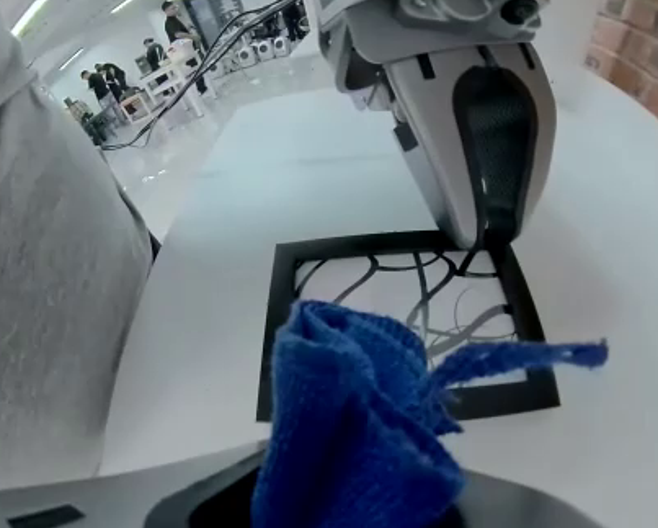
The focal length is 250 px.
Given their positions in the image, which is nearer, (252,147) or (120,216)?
(120,216)

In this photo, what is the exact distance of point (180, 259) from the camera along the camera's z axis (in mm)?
199

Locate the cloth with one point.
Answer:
[348,443]

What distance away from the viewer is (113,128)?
2928mm

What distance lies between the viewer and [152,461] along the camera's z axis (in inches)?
3.89

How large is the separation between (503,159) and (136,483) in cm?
30.1

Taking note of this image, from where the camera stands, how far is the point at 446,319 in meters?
0.127

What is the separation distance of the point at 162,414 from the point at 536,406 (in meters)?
0.216

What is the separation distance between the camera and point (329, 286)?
0.495 feet

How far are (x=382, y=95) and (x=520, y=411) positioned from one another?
20.7 cm

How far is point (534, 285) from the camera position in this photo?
0.441ft

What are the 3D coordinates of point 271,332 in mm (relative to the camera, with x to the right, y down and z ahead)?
(-33, 39, 136)

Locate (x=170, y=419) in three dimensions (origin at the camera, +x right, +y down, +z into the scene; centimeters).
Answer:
(-9.9, 9.2, 11.5)

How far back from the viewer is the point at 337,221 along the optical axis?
188 millimetres

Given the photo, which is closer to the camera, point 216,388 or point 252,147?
point 216,388

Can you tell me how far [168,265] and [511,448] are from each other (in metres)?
0.275

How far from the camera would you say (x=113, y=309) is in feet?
0.542

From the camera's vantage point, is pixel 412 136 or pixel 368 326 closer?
pixel 368 326
